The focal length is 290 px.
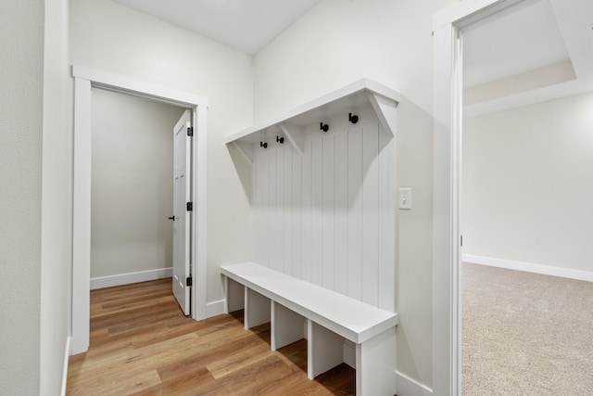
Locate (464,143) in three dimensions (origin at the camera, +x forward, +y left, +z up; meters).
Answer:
(4.93, -2.87, 0.93)

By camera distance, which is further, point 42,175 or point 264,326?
point 264,326

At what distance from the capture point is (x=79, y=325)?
2.05 m

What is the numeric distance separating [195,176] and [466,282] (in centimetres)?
359

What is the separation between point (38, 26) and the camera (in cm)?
70

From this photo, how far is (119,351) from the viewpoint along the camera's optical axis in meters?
2.06

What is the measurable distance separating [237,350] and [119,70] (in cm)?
232

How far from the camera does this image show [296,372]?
182 cm

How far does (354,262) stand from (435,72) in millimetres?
1185

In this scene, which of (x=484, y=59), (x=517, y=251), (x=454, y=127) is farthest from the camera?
(x=517, y=251)

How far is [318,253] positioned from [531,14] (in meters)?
2.93

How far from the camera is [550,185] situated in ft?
13.3

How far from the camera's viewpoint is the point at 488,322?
8.28 ft

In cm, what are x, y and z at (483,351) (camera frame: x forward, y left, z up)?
(204, -132, -109)

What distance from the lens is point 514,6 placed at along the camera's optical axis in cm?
129

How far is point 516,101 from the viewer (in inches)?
164

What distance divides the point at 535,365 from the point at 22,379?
2581 mm

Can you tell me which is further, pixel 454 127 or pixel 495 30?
pixel 495 30

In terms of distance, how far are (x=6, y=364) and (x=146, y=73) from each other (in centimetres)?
232

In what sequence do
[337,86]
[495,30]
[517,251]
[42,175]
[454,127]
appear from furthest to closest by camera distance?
[517,251] > [495,30] > [337,86] > [454,127] > [42,175]

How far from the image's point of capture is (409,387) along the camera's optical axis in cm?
158

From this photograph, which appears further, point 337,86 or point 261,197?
point 261,197

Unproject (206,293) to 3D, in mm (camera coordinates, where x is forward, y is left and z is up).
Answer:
(2658, 833, -880)
